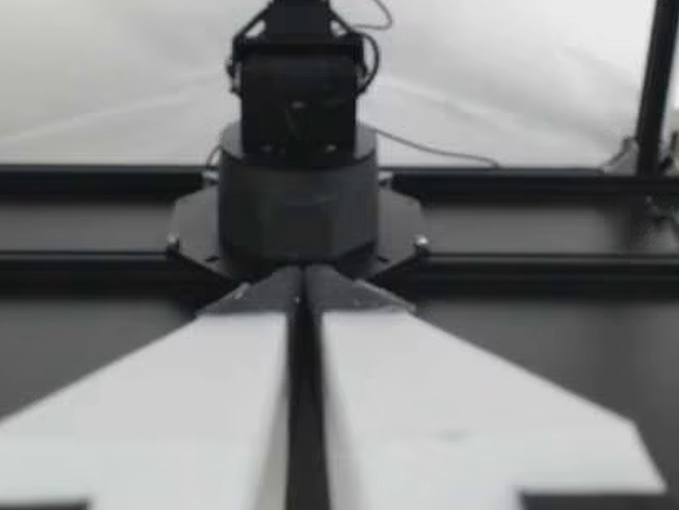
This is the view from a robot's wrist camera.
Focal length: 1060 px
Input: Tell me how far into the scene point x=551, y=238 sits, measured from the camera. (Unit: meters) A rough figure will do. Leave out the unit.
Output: 0.86
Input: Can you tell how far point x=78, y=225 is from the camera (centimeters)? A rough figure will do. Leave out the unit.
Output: 88
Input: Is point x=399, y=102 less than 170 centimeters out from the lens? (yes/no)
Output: Yes
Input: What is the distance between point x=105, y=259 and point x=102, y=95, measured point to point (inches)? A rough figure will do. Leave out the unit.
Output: 11
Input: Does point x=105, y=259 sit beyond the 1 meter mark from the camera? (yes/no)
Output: No
